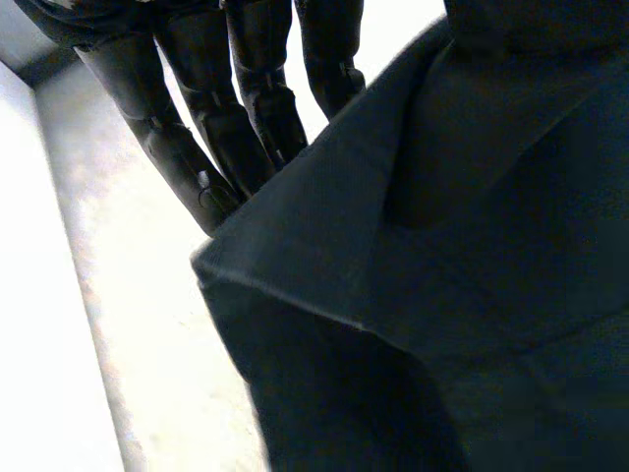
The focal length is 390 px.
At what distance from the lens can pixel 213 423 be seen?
0.588 metres

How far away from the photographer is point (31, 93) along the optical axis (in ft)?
3.781

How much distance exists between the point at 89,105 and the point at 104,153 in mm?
217

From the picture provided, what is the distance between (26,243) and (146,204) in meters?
0.227

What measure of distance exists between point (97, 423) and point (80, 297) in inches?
10.15

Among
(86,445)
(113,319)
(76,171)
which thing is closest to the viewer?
(86,445)

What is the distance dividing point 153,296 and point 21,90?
0.879m

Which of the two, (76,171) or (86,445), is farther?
(76,171)

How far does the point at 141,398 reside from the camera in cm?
62.3

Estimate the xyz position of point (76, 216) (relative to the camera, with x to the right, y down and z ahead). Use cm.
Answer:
(-53.8, -5.1, 86.1)

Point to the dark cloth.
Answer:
(442,295)

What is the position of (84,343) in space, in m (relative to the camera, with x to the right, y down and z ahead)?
(-0.410, 0.185, 0.679)

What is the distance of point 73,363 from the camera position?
0.633m

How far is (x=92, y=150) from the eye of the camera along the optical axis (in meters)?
0.951

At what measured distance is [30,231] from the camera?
76.0 centimetres

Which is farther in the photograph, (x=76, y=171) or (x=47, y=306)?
(x=76, y=171)

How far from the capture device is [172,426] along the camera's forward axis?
60.0cm

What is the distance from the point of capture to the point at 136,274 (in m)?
0.730
